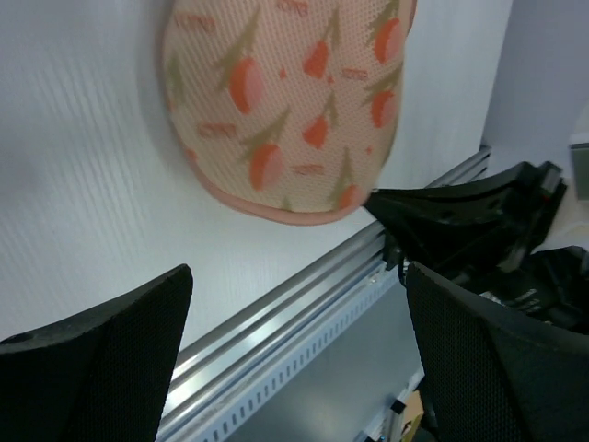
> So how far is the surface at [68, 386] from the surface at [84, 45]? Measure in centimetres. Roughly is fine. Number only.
16
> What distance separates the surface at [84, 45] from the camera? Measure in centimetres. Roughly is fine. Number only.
17
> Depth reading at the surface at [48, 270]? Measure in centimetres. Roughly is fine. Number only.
19
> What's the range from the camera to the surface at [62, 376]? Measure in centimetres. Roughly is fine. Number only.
7
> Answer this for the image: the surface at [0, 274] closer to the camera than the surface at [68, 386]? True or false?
False.
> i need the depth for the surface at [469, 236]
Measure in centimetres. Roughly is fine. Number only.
23
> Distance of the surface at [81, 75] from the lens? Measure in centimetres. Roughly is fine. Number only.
17
